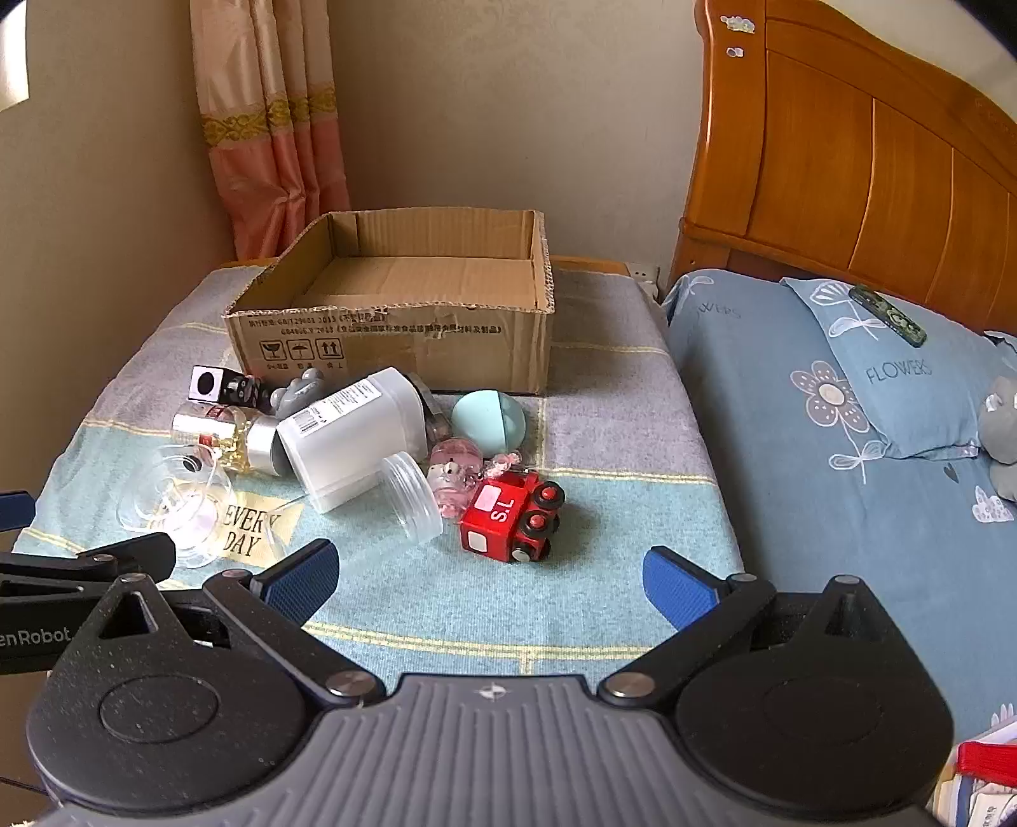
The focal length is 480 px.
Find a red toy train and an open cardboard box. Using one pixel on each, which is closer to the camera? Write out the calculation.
Red toy train: pixel (512, 516), depth ~ 25.9 cm
Open cardboard box: pixel (395, 344), depth ~ 33.6 cm
Compare the depths: 25.9 < 33.6
Answer: red toy train
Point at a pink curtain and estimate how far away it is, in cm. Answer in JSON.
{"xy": [267, 128], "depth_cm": 60.1}
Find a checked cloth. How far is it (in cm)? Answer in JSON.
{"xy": [573, 605], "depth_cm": 25.2}
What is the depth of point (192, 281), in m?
0.723
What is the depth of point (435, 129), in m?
0.872
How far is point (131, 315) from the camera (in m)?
0.590
